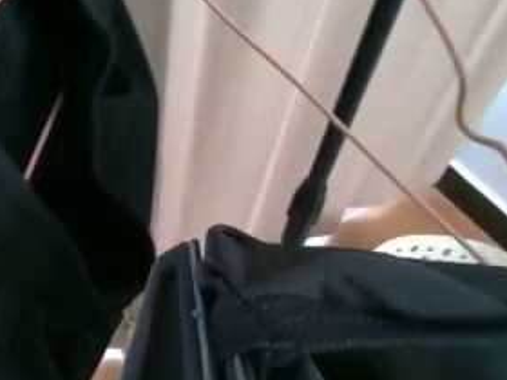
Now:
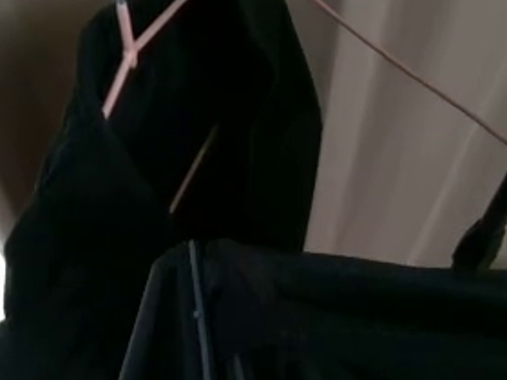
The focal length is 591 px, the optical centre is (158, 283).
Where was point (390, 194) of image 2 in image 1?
[226, 163]
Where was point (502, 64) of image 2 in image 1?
[309, 39]
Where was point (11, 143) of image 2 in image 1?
out of view
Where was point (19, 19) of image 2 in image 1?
out of view
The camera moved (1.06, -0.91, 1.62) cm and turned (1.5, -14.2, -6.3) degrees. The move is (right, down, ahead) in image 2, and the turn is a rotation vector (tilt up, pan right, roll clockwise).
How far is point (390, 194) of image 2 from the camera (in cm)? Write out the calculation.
Same point in image 1: (226, 163)
Lens distortion: small
Corrected for the turn = (226, 163) rotated by (-1.5, 14.2, 6.3) degrees = (394, 189)
Parallax in y = 189 - 194 = -5 px, too small to triangulate
Estimated depth ≈ 84.3 cm
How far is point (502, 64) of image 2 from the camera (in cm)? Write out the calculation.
Same point in image 1: (309, 39)
Lens distortion: small
Corrected for the turn = (309, 39) rotated by (-1.5, 14.2, 6.3) degrees = (505, 60)
Parallax in y = 60 - 64 = -4 px, too small to triangulate
Estimated depth ≈ 68.8 cm
